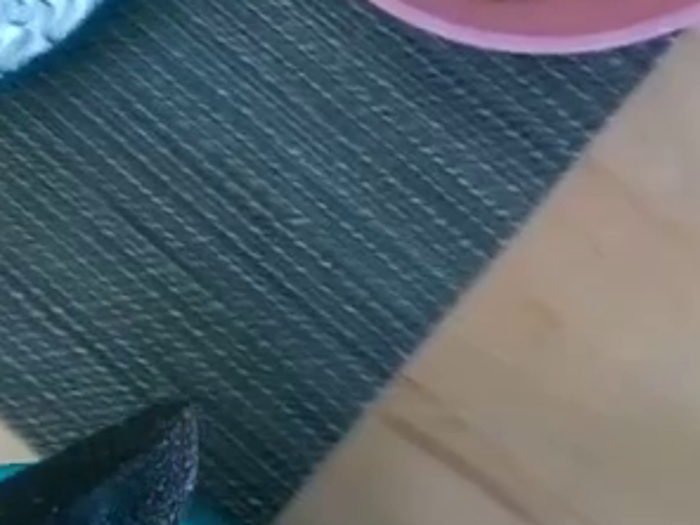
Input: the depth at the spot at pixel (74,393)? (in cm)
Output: About 28.8 cm from the camera.
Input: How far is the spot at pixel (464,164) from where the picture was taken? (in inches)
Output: It's roughly 9.5 in from the lens.
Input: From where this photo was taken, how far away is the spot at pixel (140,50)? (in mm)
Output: Around 267 mm.
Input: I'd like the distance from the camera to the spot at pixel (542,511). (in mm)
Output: About 247 mm from the camera.
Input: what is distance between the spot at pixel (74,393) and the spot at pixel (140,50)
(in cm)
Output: It comes to 12.5 cm.
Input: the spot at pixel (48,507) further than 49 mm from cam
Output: yes
